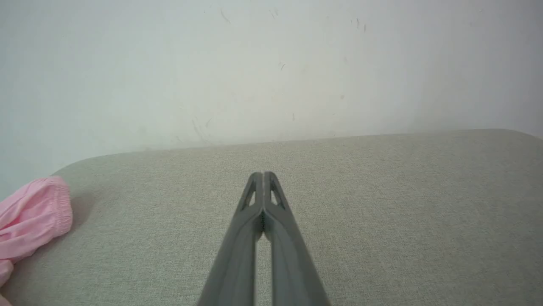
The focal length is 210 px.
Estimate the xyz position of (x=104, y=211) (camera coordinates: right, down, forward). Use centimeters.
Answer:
(-23.5, 9.2, 28.7)

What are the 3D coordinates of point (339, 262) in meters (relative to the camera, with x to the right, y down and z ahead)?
(0.069, 0.117, 0.206)

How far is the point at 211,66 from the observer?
480mm

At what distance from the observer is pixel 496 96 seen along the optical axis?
563 mm

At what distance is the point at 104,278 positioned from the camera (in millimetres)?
206

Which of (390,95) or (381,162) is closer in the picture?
(381,162)

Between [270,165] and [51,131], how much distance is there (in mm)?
644

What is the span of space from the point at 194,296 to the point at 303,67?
468 mm

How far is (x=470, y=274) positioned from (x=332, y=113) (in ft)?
1.42

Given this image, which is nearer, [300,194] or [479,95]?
[300,194]

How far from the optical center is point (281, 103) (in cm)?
54.2

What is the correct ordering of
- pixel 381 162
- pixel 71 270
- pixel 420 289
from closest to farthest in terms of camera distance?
pixel 420 289
pixel 71 270
pixel 381 162

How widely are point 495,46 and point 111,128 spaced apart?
1.02m

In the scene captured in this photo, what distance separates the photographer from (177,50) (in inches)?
17.95

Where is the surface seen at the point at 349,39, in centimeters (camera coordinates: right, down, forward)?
(17.6, -23.8, 46.1)

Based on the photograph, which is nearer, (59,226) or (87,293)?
(87,293)

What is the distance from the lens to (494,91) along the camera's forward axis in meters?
0.55

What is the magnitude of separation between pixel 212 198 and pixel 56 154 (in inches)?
24.84

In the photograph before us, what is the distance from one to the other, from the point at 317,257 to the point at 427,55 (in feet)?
1.79

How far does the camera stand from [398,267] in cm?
19.9

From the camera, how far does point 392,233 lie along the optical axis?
0.23 metres

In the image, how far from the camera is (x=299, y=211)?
0.26 m

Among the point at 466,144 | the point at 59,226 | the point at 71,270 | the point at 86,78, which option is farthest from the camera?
the point at 86,78
